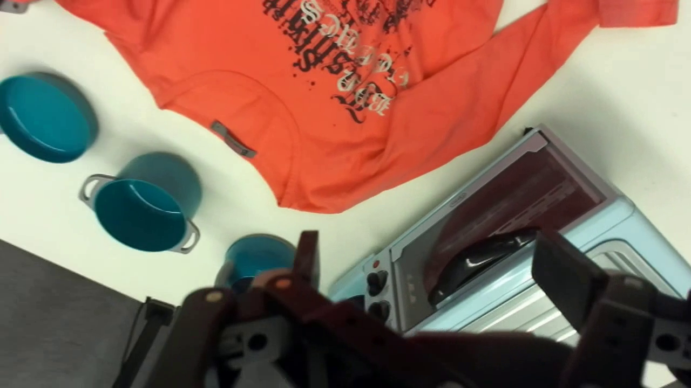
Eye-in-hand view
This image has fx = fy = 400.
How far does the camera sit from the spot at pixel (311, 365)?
~9.9 cm
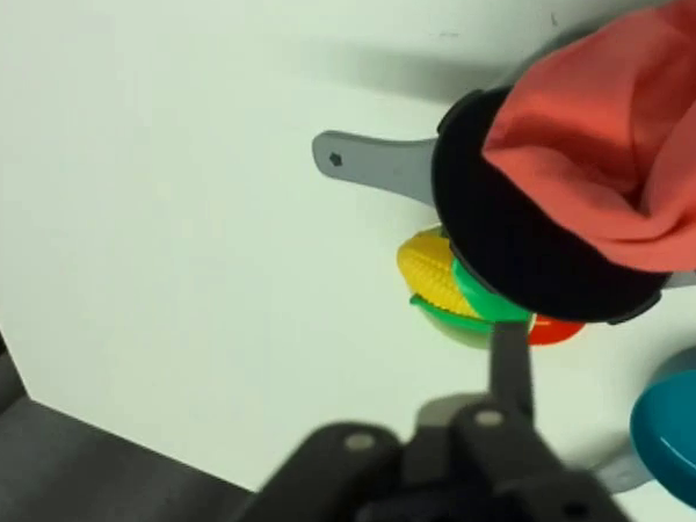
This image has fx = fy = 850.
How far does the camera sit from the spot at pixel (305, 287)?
~60.1 cm
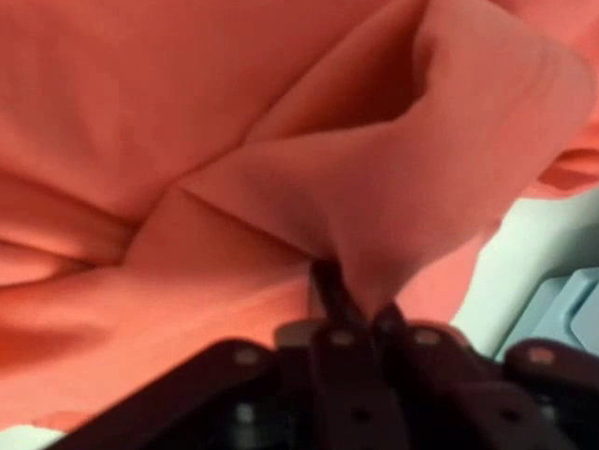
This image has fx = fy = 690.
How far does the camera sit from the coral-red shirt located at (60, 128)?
~16.2 cm
